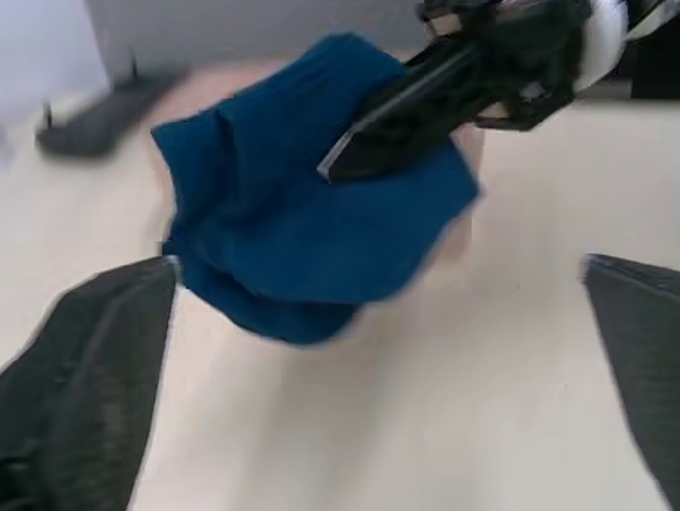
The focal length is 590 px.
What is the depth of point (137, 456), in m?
0.078
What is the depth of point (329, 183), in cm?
21.0
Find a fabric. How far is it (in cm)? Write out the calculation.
Location: (287, 251)
Opposite edges: (239, 92), (376, 300)
Span in the image = √((376 - 239)² + (300 - 92)²) = 249 px
True span ≈ 8.3 cm
Distance = focal length × true span / span in the image = 590 × 8.3 / 249 = 19.7 cm
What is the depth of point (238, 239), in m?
0.199
